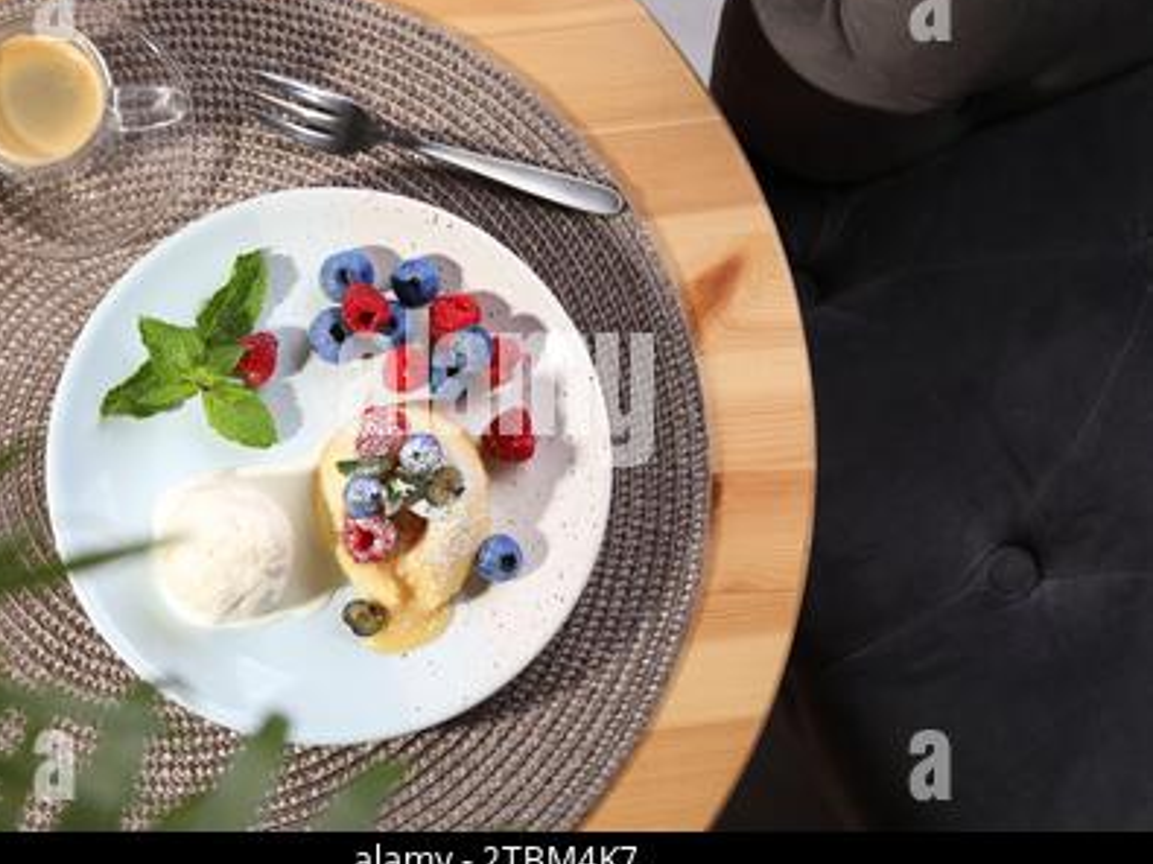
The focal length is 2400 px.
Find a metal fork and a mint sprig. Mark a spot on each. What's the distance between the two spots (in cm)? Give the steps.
Metal fork: pixel (366, 132), depth ≈ 110.8 cm
Mint sprig: pixel (202, 363), depth ≈ 107.4 cm
Offset in the image plane ≈ 12.9 cm
Depth offset = 110.8 - 107.4 = 3.4 cm
Straight-line distance = √(offset in the image plane² + depth offset²) = √(12.9² + 3.4²) = 13.3 cm
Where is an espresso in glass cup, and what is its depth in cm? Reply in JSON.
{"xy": [48, 100], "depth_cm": 110.3}
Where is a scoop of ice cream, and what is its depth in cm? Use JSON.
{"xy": [223, 550], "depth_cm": 105.7}
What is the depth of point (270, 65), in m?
1.119
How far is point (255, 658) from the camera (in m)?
1.083
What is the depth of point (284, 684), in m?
1.080
